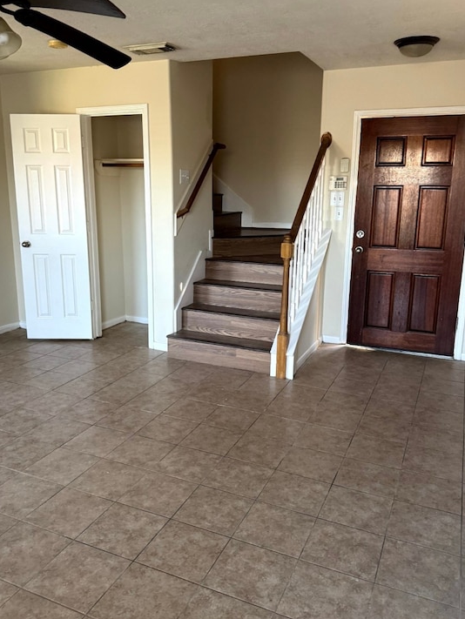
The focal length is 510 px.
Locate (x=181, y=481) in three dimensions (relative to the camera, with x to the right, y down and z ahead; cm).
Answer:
(-26, 86, 255)

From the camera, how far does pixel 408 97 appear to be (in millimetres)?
4085

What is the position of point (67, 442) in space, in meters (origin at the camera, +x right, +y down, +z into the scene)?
(-0.96, 0.77, 2.93)

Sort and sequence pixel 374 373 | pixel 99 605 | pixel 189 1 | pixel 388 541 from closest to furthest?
pixel 99 605 → pixel 388 541 → pixel 189 1 → pixel 374 373

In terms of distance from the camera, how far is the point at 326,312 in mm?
4754

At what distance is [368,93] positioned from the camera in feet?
13.8

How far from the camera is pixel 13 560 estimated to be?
2014 millimetres

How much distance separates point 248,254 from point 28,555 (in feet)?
11.4

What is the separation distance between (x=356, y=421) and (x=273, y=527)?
1.19 metres

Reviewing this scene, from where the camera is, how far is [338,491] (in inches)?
98.5

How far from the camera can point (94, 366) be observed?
13.6ft

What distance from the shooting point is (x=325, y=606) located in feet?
6.00

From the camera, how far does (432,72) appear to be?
398 centimetres

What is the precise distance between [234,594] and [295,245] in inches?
100

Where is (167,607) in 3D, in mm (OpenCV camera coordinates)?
(-230, 1052, 1808)

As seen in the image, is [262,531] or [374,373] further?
[374,373]

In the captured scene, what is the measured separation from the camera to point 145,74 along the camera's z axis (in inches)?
162

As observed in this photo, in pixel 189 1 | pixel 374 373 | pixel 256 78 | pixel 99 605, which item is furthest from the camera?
pixel 256 78

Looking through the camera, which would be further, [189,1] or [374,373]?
[374,373]

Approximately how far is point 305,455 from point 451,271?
91.1 inches

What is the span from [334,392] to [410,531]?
149cm

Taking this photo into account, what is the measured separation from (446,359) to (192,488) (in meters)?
2.79

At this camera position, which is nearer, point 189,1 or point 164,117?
point 189,1
